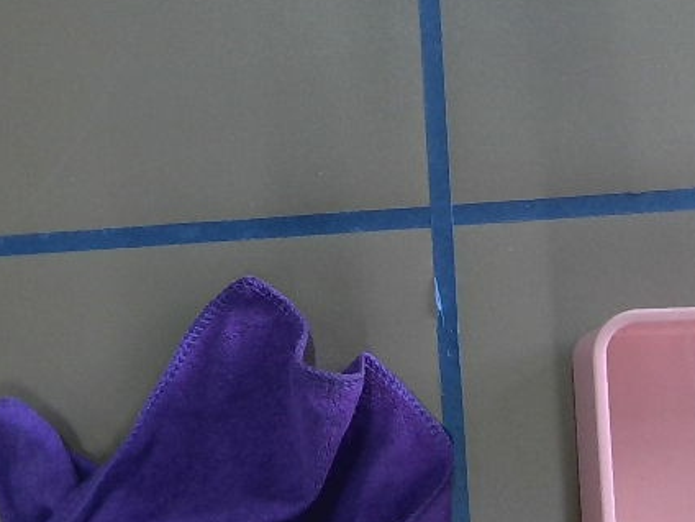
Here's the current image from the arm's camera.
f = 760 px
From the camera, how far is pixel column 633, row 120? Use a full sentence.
The z-distance from the camera to pixel column 633, row 120 is 34.5 cm.

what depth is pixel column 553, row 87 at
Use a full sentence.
From the viewpoint of this photo, pixel column 553, row 87 is 35.1 cm away.

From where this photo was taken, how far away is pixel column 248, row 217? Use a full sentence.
The z-distance from the camera to pixel column 248, row 217 is 36.8 cm.

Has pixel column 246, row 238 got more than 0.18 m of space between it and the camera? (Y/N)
Y

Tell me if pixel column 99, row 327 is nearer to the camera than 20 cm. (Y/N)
N

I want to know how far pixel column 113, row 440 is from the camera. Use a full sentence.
Pixel column 113, row 440 appears at a camera distance of 37.4 cm.

